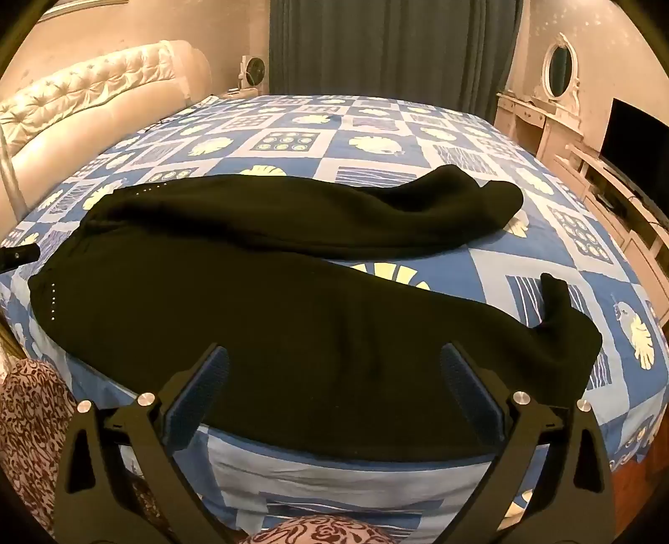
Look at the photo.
Q1. Looking at this photo, what's the depth of the surface at (516, 89)? Report lengths in millimetres. Answer in a sentence.
A1. Looking through the camera, the surface at (516, 89) is about 1798 mm away.

Q2. What distance separates the surface at (167, 364) from the camera? Report lengths in millimetres. Answer in a sentence.
A2. The image puts the surface at (167, 364) at a depth of 172 mm.

Q3. Find the distance between the surface at (360, 425) and the camera. Report lengths in millimetres. Tell me briefly.
A3. The surface at (360, 425) sits 152 mm from the camera.

Q4. Can you tell how far the surface at (212, 144) is from the camera? Report lengths in millimetres. Answer in a sentence.
A4. Relative to the camera, the surface at (212, 144) sits at a depth of 601 mm.

Q5. What distance separates the surface at (283, 354) from the camera? Report lengths in millimetres. Answer in a sentence.
A5. The distance from the camera to the surface at (283, 354) comes out to 188 mm.

